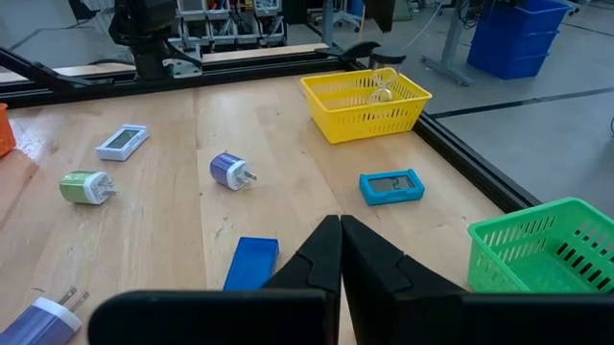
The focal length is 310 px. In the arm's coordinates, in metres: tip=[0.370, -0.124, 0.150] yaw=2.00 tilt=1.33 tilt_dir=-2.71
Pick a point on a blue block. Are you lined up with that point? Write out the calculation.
Blue block: at (252, 266)
Going straight down, the gripper lands: below the picture
Offset right in the picture: about -0.058 m
Offset up in the picture: about 0.086 m
Picture right, in the arm's axes = (cos(yaw), sin(yaw)) = (cos(2.00), sin(2.00)) = (-0.416, 0.909)
Picture up, in the arm's axes = (-sin(yaw), cos(yaw)) = (-0.909, -0.416)
Move = offset right * picture right + offset up * picture up = -0.058 * (-0.416, 0.909) + 0.086 * (-0.909, -0.416) = (-0.054, -0.088) m
Goal = tip + move = (0.370, -0.124) + (-0.054, -0.088) = (0.316, -0.212) m
Length of the move = sqrt((-0.054)^2 + (-0.088)^2) = 0.103 m
Lined up (within 0.02 m)? 0.103 >= 0.02, so no
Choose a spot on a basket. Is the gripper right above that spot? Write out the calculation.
Basket: at (350, 119)
Going straight down, the gripper lands: below the picture
Offset right in the picture: about 0.039 m
Offset up in the picture: about 0.283 m
Picture right, in the arm's axes = (cos(yaw), sin(yaw)) = (cos(2.00), sin(2.00)) = (-0.416, 0.909)
Picture up, in the arm's axes = (-sin(yaw), cos(yaw)) = (-0.909, -0.416)
Move = offset right * picture right + offset up * picture up = 0.039 * (-0.416, 0.909) + 0.283 * (-0.909, -0.416) = (-0.273, -0.082) m
Goal = tip + move = (0.370, -0.124) + (-0.273, -0.082) = (0.097, -0.206) m
Length of the move = sqrt((-0.273)^2 + (-0.082)^2) = 0.285 m
Lined up (within 0.02 m)? 0.285 >= 0.02, so no
